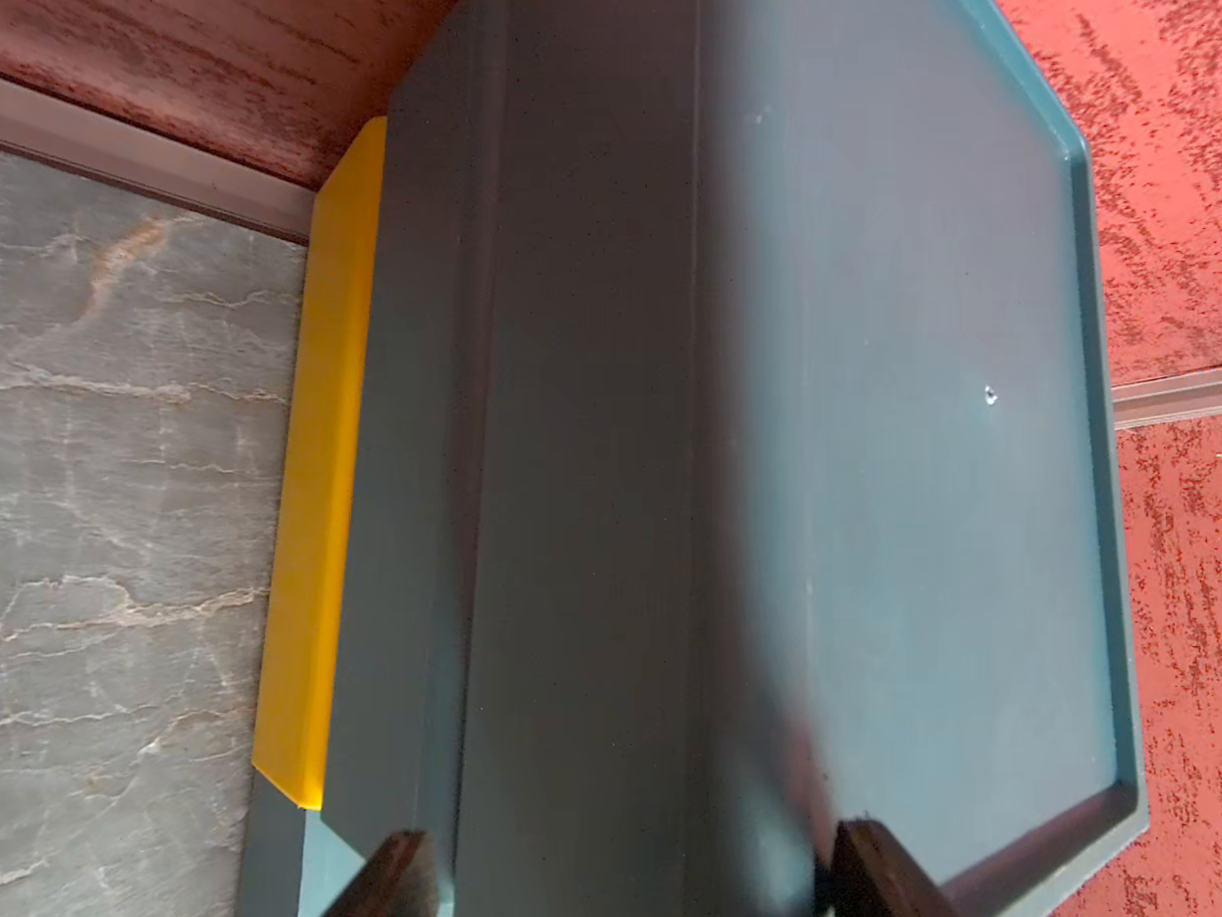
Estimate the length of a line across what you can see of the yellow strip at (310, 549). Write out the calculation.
Real span ≈ 19.7 cm
Edges: (285, 795), (352, 144)
Apparent span = √((352 − 285)² + (795 − 144)²) = 654 px
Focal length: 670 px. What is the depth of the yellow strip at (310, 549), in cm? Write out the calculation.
Distance = focal length × real span ÷ apparent span = 670 × 19.7 ÷ 654 = 20.2 cm
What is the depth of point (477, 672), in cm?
12.7
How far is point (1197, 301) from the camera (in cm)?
42.7
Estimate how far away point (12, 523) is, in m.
0.205
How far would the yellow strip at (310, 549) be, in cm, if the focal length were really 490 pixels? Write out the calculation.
Distance = focal length × real span ÷ apparent span = 490 × 19.7 ÷ 654 = 14.8 cm
